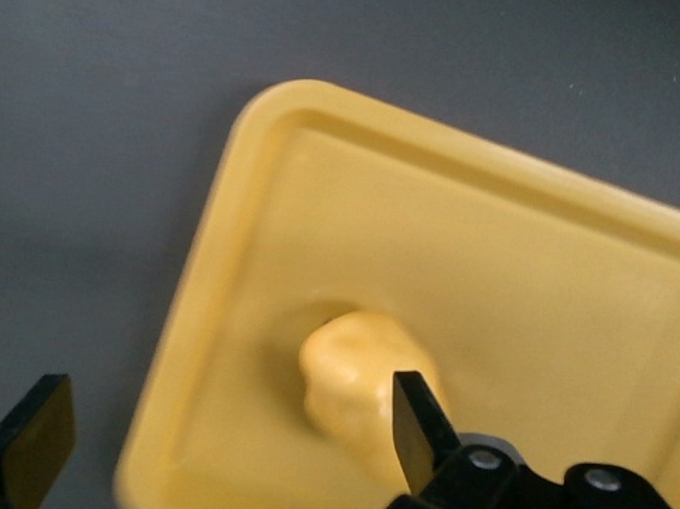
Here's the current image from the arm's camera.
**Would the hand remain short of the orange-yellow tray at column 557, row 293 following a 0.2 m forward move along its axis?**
No.

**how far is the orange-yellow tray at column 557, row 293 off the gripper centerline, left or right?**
172 mm right.

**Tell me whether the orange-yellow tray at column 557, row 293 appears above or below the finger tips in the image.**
Above.

